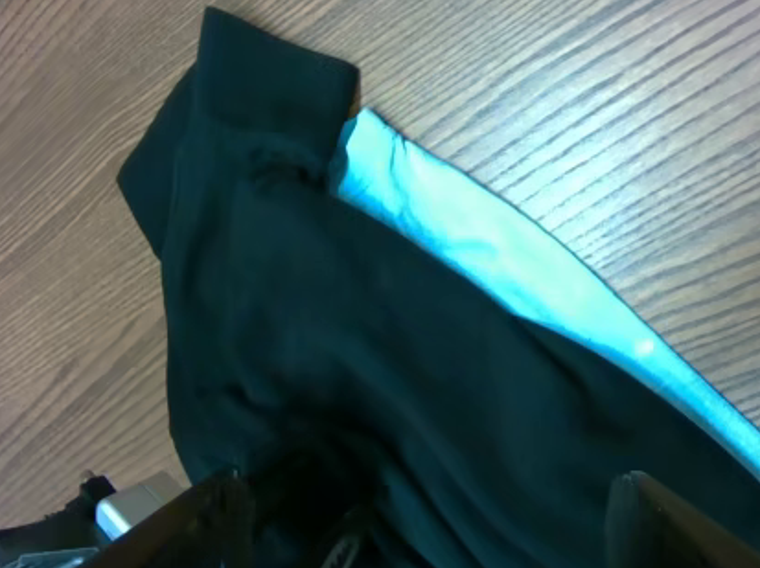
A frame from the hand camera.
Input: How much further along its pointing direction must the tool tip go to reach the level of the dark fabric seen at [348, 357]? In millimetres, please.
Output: 218 millimetres forward.
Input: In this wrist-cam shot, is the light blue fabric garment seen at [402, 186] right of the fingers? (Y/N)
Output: N
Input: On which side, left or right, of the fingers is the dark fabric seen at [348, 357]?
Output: I'd say left.
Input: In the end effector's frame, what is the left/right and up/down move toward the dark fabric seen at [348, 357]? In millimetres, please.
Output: In gripper coordinates, pointing the fingers straight at the dark fabric seen at [348, 357] calls for a shift of 46 millimetres left and 107 millimetres down.
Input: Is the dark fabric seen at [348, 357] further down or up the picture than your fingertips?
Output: In the picture, the dark fabric seen at [348, 357] appears further up.
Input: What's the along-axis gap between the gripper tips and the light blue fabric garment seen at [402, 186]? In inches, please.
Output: The light blue fabric garment seen at [402, 186] is 10.1 inches ahead.
